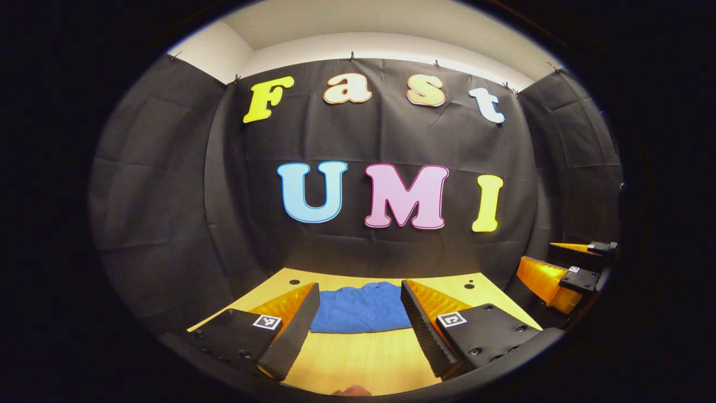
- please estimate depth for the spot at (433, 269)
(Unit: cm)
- 76.9 centimeters
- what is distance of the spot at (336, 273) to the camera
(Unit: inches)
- 33.5 inches
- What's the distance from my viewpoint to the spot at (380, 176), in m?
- 0.730 meters
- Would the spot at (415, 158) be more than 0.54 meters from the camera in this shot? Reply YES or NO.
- YES
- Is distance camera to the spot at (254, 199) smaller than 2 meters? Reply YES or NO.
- YES
